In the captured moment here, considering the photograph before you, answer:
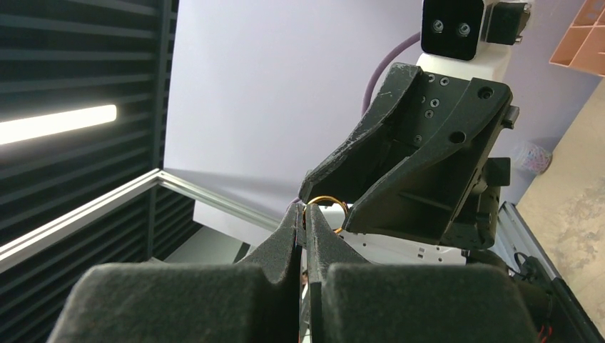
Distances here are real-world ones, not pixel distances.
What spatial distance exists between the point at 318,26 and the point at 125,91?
2.36 meters

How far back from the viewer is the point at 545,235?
551 mm

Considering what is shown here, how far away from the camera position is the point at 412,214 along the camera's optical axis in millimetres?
177

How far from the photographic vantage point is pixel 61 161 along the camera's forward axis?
7.151ft

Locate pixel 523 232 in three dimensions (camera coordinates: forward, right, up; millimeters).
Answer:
(609, 427, -111)

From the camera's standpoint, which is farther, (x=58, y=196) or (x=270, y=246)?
(x=58, y=196)

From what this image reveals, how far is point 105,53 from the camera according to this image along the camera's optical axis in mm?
2192

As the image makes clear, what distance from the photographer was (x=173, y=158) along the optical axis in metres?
0.96

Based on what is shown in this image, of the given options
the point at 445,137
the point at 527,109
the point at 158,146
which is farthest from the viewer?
the point at 158,146

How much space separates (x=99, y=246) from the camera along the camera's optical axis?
2.70 m

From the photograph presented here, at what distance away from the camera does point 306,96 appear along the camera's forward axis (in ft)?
2.48

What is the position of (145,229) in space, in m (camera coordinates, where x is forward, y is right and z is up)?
(3.167, -1.669, -0.545)

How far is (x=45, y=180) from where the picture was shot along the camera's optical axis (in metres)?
2.09

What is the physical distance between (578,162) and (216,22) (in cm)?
81.5

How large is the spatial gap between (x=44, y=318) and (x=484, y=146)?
333.0 cm

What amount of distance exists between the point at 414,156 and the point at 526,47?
1.996ft

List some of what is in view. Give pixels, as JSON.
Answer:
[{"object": "small gold ring", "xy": [327, 202]}]

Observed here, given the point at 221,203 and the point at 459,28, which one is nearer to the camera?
the point at 459,28
